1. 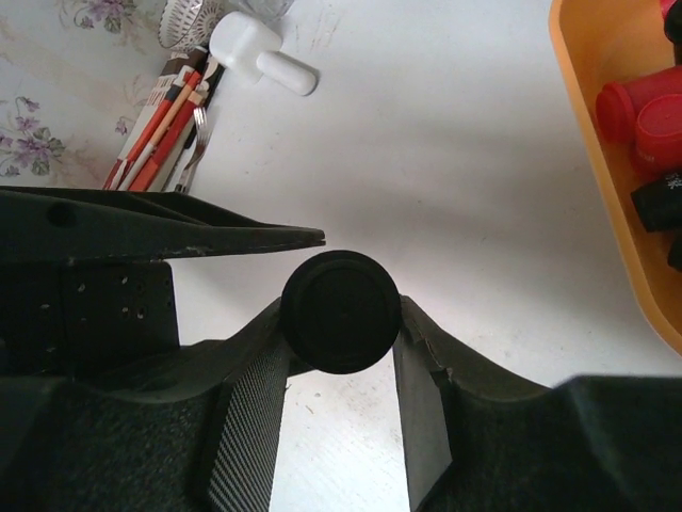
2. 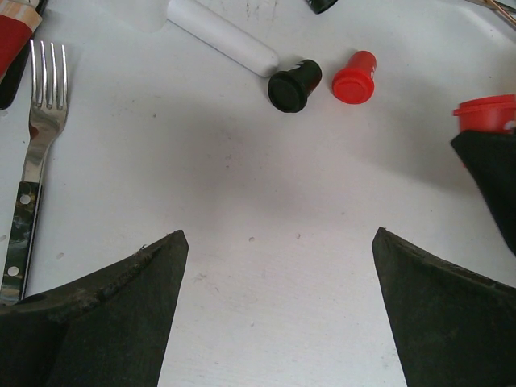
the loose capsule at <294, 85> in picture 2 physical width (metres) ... 0.030
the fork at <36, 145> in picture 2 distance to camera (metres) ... 0.221
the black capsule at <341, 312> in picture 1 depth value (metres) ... 0.126
